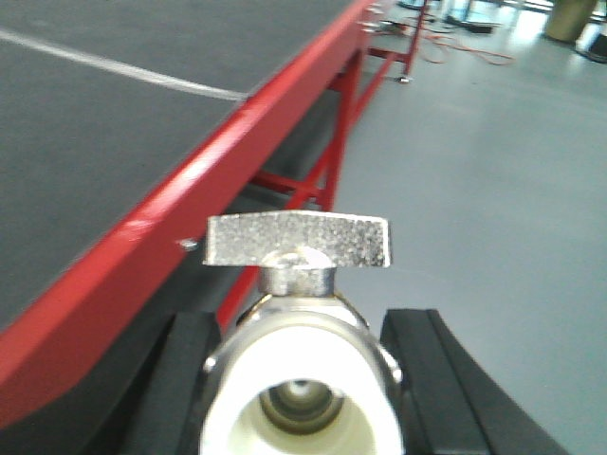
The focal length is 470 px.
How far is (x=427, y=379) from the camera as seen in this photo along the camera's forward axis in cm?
9.2

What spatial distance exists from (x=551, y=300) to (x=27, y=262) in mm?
1701

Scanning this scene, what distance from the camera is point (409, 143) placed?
248.4 cm

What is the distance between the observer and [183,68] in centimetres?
81.1

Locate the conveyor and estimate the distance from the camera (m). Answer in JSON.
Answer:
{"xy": [96, 133], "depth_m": 0.627}

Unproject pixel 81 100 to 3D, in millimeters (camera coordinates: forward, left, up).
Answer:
(697, 286, 142)

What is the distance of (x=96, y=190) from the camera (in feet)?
1.761

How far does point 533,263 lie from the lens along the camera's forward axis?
6.095 ft

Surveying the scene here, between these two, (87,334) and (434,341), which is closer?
(434,341)

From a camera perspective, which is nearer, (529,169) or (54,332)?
(54,332)

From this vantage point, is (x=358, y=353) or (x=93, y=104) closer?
(x=358, y=353)

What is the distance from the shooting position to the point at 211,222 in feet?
0.465

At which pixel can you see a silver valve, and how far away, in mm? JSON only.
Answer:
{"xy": [296, 285], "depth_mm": 120}

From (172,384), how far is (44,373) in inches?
13.85

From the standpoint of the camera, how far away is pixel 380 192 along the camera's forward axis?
6.769ft

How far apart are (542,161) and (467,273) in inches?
40.13

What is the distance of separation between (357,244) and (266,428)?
48 millimetres

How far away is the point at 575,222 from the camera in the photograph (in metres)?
2.089

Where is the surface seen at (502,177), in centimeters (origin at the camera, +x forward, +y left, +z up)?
(227.0, -92.7, 12.5)
